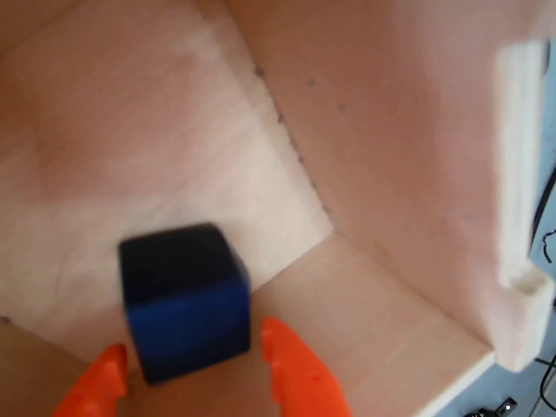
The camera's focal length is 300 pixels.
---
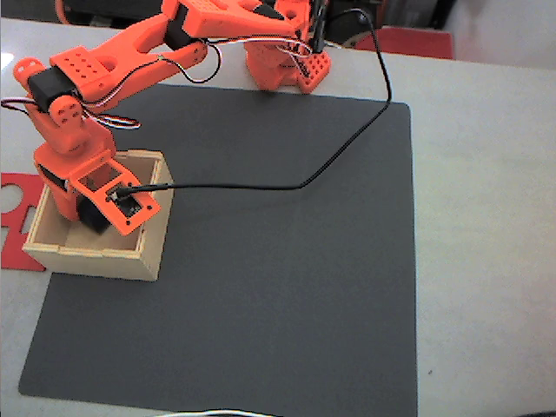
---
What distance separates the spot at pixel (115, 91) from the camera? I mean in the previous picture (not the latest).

~12.0 cm

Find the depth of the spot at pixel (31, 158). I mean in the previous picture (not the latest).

~11.9 cm

